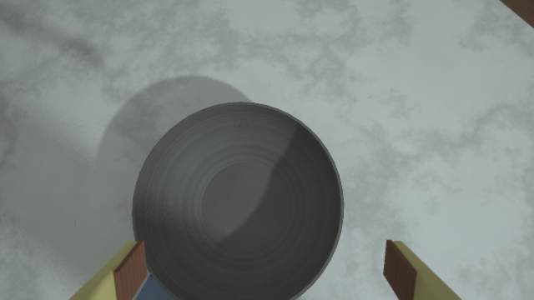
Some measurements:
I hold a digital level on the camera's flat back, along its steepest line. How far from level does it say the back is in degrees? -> 15 deg.
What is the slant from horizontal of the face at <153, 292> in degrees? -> 0 deg.
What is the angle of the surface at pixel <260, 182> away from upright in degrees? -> 90 deg.
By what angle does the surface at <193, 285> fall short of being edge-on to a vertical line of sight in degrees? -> 31 deg.
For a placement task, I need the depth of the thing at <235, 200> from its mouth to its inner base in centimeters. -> 6 cm.
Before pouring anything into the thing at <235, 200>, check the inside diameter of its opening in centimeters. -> 20 cm.
